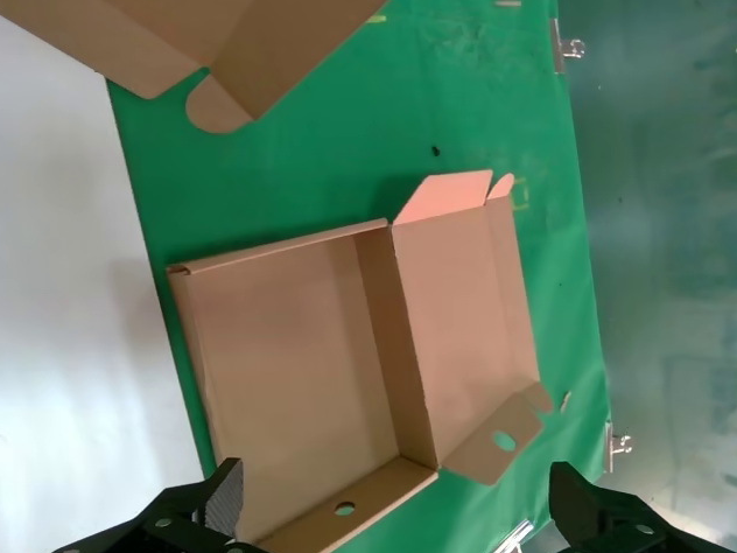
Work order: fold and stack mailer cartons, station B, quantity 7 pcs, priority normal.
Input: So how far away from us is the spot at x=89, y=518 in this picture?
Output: The camera is 11.0in from the spot at x=89, y=518.
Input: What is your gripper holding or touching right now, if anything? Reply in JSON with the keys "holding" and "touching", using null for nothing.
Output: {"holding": null, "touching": null}
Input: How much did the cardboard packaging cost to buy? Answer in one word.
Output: Unknown
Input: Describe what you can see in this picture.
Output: An open, empty cardboard box lies on a green sheet held by metal clips, with part of another piece of folded cardboard at the top and two black gripper fingers at the bottom.
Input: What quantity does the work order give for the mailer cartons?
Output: The work order gives a quantity of 7 pcs.
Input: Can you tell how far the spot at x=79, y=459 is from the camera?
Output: Its depth is about 11.0in.
